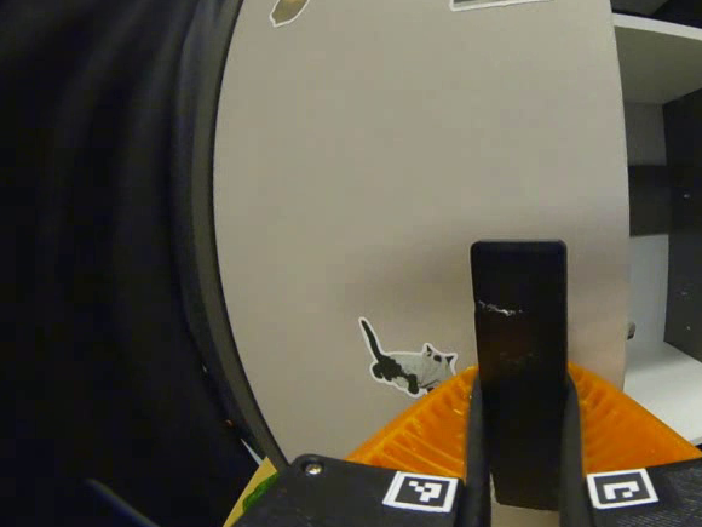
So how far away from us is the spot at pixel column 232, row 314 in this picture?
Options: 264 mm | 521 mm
264 mm
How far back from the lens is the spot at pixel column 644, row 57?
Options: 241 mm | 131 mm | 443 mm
241 mm
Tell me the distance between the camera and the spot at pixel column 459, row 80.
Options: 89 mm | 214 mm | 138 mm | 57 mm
138 mm
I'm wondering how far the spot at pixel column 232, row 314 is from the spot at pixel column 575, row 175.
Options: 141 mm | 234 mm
234 mm
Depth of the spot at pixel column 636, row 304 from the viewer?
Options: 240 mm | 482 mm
482 mm
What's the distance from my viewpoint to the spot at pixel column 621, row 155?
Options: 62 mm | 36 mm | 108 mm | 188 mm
108 mm
